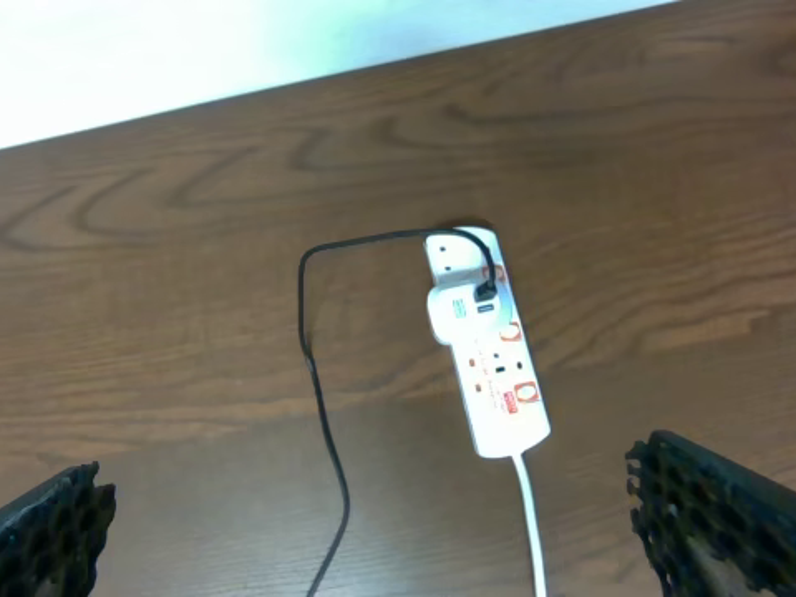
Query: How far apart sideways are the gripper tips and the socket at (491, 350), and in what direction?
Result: Close to 12.3 centimetres right.
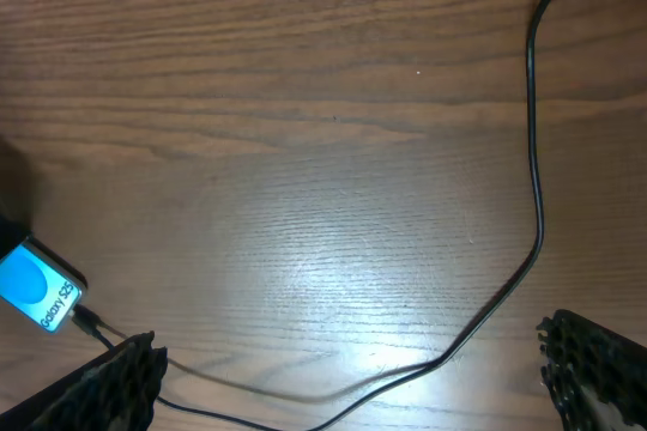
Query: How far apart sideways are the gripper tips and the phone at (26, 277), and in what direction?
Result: Close to 27.7 centimetres left.
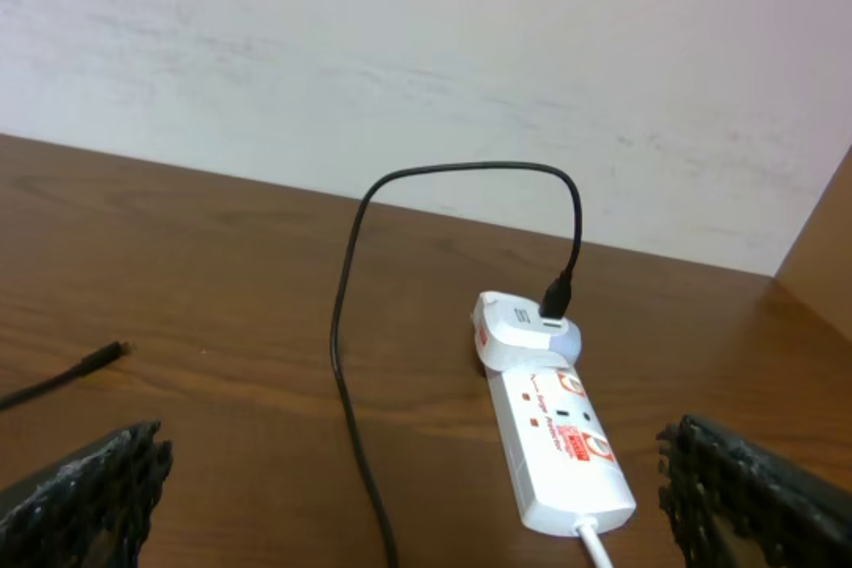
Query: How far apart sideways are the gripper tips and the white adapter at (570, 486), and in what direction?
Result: Close to 9.2 centimetres right.
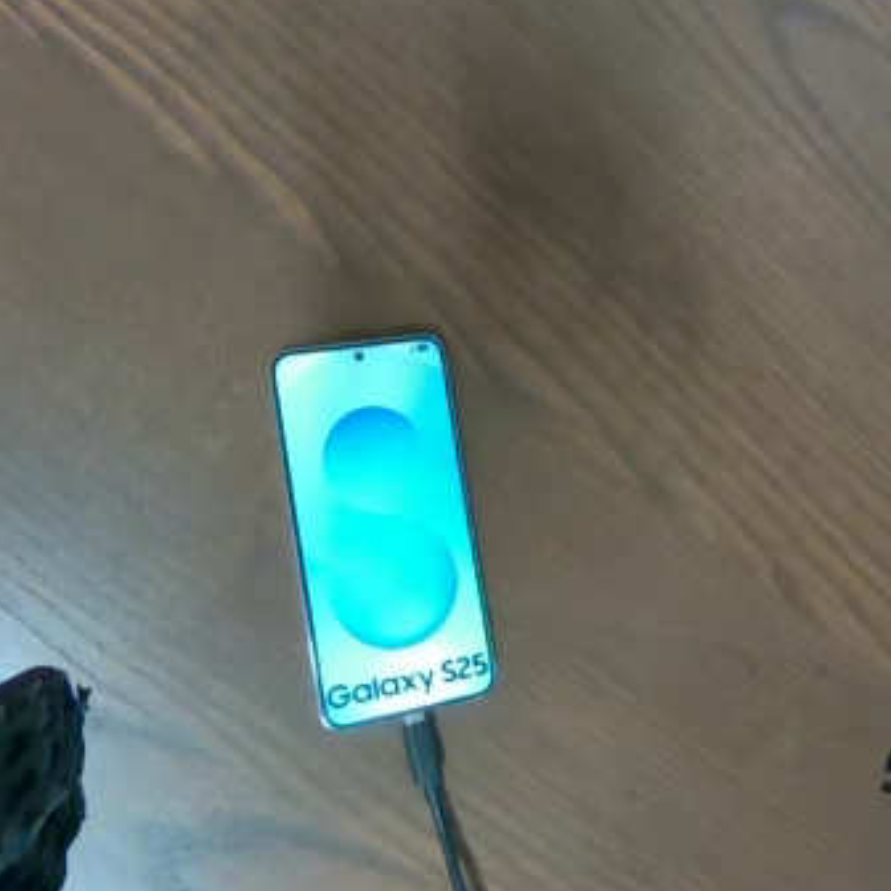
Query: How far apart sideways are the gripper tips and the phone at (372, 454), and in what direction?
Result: Close to 4.7 centimetres left.
